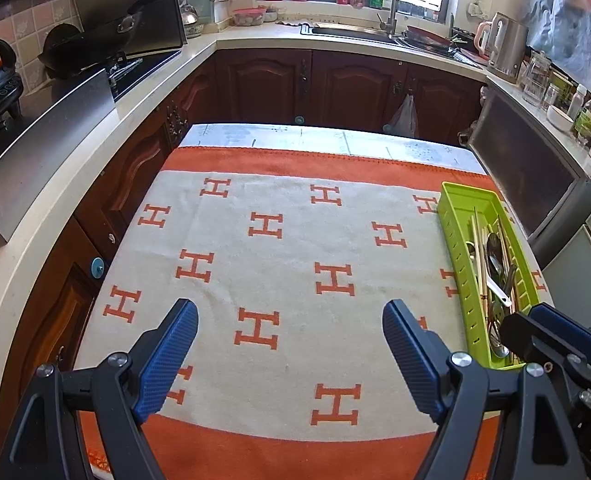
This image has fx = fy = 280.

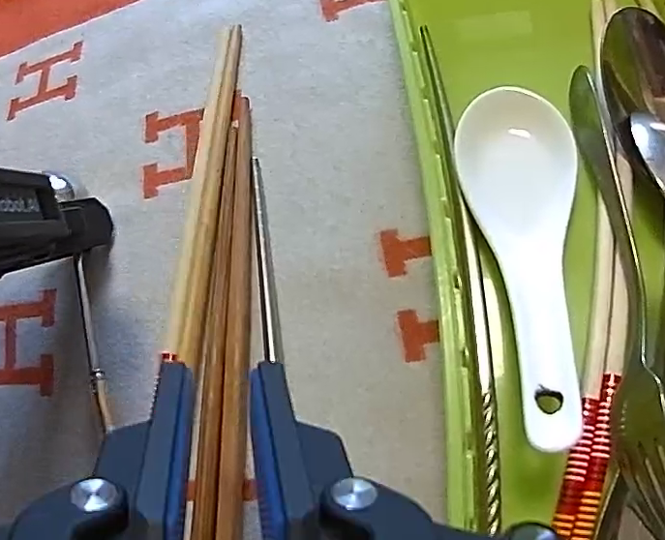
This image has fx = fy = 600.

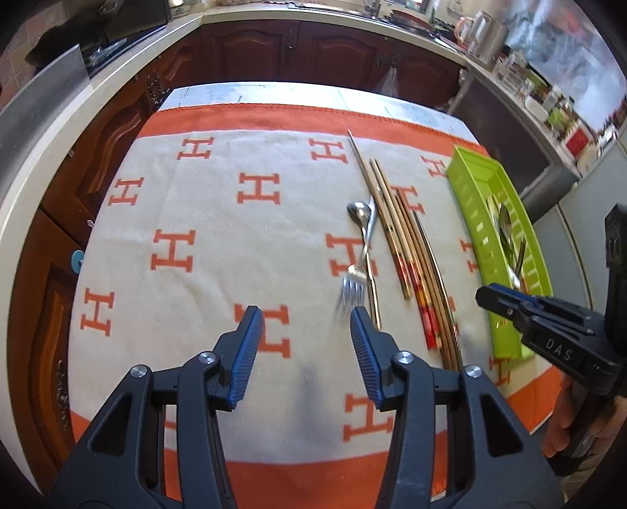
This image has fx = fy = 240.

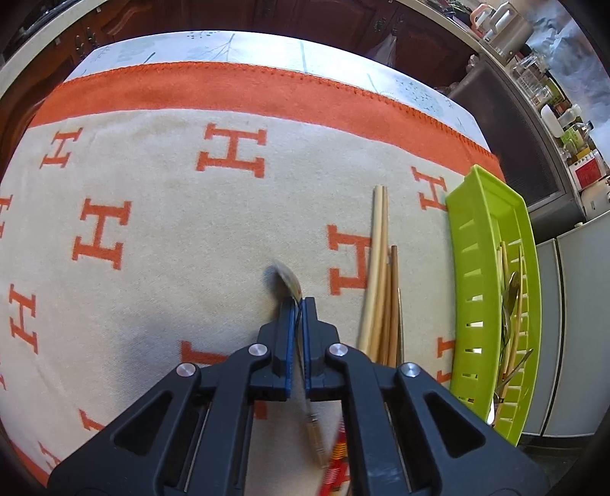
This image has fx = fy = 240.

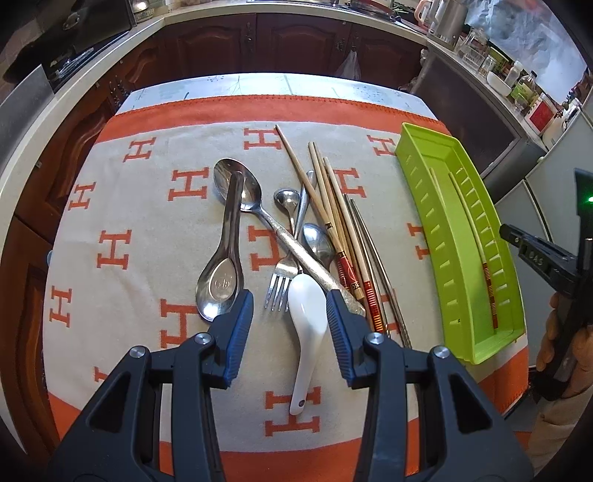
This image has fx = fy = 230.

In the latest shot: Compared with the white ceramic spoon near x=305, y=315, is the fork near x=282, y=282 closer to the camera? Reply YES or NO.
NO
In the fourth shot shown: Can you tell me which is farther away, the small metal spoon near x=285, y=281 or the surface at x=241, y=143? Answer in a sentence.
The surface at x=241, y=143 is the more distant one.
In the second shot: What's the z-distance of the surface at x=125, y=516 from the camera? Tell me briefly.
Somewhere near 0.075 meters.
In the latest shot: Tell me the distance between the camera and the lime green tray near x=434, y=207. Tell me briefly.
0.214 meters.
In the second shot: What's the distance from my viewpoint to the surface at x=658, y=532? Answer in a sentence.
The camera is 0.132 meters from the surface at x=658, y=532.
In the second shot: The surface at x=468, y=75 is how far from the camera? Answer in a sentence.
It's roughly 0.210 meters from the lens.
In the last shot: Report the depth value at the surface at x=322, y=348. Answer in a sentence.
Its depth is about 0.173 meters.
